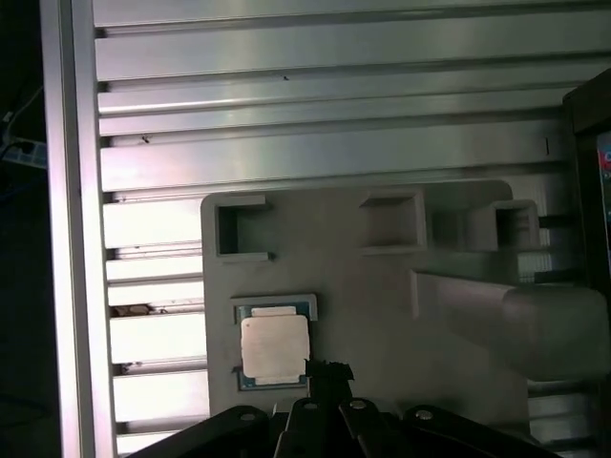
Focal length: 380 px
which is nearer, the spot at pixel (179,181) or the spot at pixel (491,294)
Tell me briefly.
Pretty sure it's the spot at pixel (491,294).

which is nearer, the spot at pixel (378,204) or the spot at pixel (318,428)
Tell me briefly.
Pretty sure it's the spot at pixel (318,428).

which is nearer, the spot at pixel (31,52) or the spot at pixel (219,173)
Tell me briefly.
Pretty sure it's the spot at pixel (219,173).

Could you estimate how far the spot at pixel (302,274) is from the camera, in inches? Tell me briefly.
Looks like 10.1 inches.

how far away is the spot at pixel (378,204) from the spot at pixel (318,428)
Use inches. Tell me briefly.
Looks like 6.8 inches.

